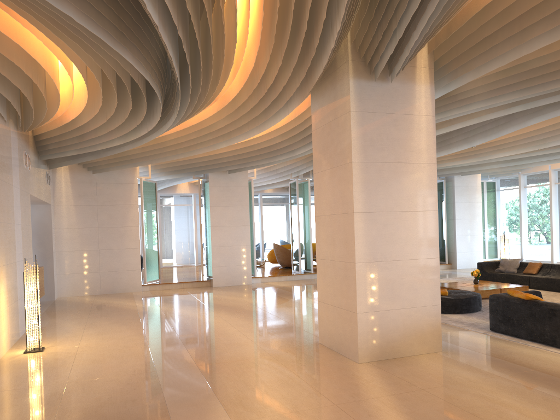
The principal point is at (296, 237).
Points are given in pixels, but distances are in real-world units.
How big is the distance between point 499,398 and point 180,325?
5.94 metres

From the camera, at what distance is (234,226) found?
15231mm

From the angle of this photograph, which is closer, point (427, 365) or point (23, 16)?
point (23, 16)

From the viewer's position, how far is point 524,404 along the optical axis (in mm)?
4476

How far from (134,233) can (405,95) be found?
10446 millimetres

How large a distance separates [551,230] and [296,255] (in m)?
9.06

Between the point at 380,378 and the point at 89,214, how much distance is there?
11.3 meters

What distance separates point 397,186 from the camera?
20.4ft

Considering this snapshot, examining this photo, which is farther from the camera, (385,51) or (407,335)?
(407,335)

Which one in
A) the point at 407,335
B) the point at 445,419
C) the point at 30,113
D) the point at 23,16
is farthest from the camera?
the point at 30,113

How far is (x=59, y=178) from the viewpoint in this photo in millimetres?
13745

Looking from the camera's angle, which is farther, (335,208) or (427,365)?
(335,208)

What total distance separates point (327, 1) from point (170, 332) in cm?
606

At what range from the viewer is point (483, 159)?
13.9 m

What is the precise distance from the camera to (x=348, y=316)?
6.25 meters

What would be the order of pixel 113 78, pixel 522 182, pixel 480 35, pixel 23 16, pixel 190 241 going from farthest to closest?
1. pixel 190 241
2. pixel 522 182
3. pixel 113 78
4. pixel 480 35
5. pixel 23 16

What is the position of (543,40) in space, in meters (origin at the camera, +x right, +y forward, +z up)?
(2.56, 5.04, 2.05)

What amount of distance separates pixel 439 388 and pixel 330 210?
2.74 metres

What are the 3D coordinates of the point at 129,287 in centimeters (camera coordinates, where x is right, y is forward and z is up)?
(-496, 1442, -148)

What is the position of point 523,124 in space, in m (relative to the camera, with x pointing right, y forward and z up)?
(4.37, 9.33, 2.18)

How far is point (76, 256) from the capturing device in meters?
13.9

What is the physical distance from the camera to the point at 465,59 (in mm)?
5940

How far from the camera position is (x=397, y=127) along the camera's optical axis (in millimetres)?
6204
